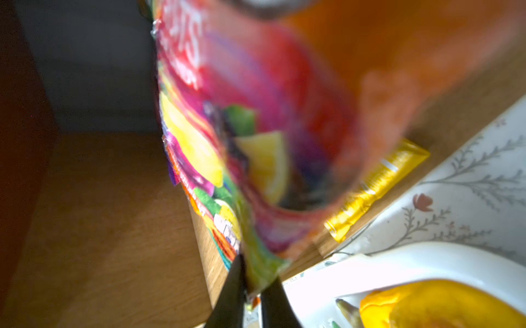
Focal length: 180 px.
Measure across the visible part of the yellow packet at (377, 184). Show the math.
Real size ≈ 11.6 cm
Opposite edges: (330, 232), (417, 145)
Size in the image = sqrt((417 - 330)^2 + (232 - 145)^2) = 123 px
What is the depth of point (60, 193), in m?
0.19
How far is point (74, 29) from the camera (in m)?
0.19
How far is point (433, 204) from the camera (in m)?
0.15
